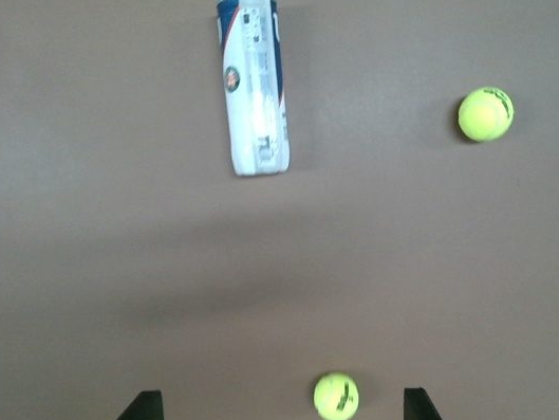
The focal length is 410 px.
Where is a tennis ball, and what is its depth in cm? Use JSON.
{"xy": [485, 111], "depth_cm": 51.0}
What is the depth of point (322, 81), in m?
0.554
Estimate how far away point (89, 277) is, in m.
0.614
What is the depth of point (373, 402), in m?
0.660
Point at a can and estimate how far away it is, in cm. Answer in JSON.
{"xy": [248, 12], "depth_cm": 47.5}
